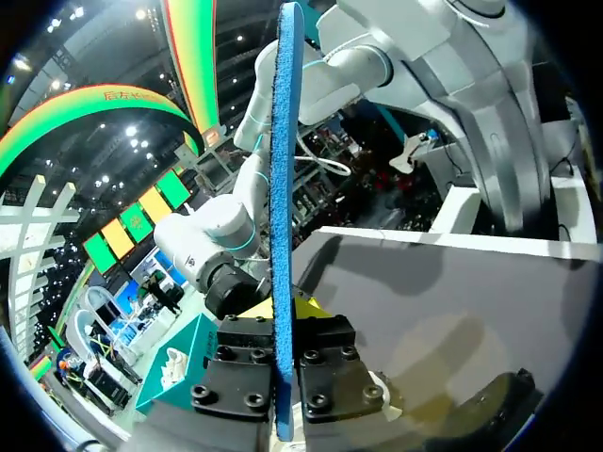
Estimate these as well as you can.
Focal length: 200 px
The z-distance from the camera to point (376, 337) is 30 centimeters.
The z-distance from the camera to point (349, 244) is 69 centimeters.
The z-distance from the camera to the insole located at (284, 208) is 6 centimeters.
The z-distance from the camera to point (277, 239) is 6 centimeters.
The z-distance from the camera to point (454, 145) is 69 centimeters.
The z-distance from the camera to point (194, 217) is 41 centimeters.
